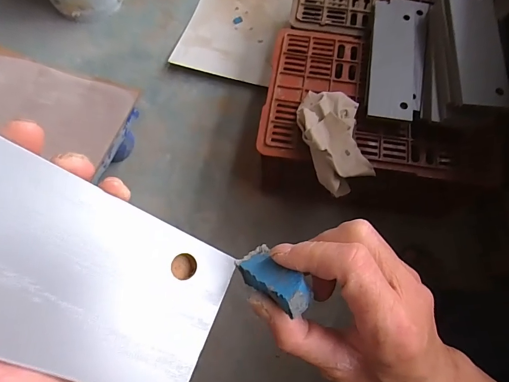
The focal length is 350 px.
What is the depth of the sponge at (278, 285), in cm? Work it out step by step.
Edges: (238, 259), (305, 311)
Actual size ~ 4.9 cm
Size in pixels = sqrt((305 - 238)**2 + (311 - 259)**2) = 85 px
Depth = focal length * actual size / size in pixels = 350 * 4.9 / 85 = 20.2 cm
